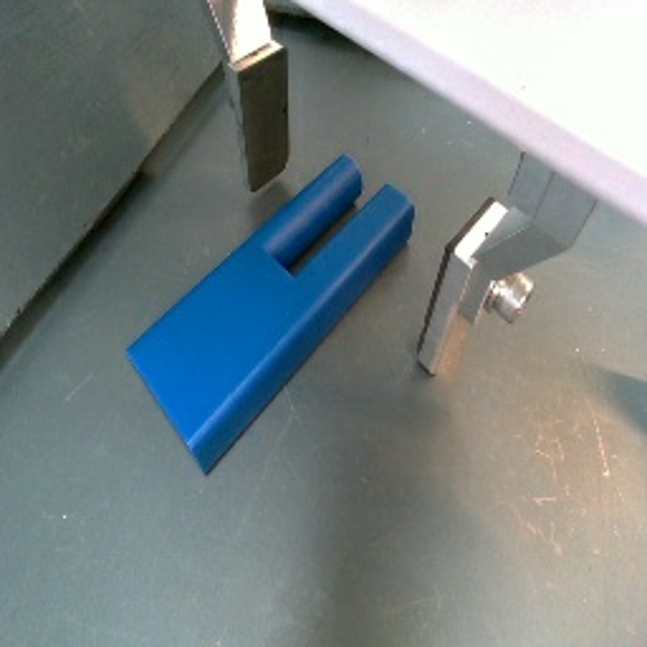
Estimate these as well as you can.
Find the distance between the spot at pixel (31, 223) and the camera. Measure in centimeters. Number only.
14.1

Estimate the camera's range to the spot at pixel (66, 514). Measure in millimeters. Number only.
112

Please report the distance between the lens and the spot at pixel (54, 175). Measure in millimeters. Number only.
148

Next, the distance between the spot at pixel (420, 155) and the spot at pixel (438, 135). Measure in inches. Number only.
0.6

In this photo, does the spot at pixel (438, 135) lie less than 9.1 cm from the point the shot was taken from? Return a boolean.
false

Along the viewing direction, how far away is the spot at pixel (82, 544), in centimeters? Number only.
10.8

